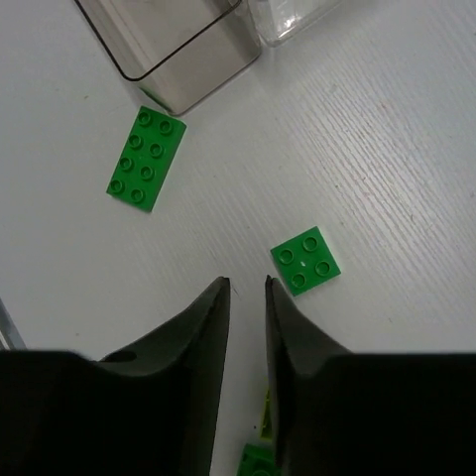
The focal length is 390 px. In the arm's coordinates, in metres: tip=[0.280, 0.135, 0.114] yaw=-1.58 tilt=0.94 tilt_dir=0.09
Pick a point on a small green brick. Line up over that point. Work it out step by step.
Small green brick: pixel (157, 133)
Going straight down, the gripper lands at: (275, 276)
Error right in the image ≈ -0.077 m
Error up in the image ≈ 0.093 m
Image right, in the arm's axes = (cos(yaw), sin(yaw)) = (cos(-1.58), sin(-1.58)) = (-0.009, -1.000)
Image up, in the arm's axes = (-sin(yaw), cos(yaw)) = (1.000, -0.009)
Move = error right × image right + error up × image up = -0.077 × (-0.009, -1.000) + 0.093 × (1.000, -0.009) = (0.094, 0.076) m
Target = tip + move = (0.280, 0.135) + (0.094, 0.076) = (0.374, 0.211) m
Distance to move = √(0.094² + 0.076²) = 0.121 m
Already lined up (within 0.02 m)? 0.121 ≥ 0.02, so no
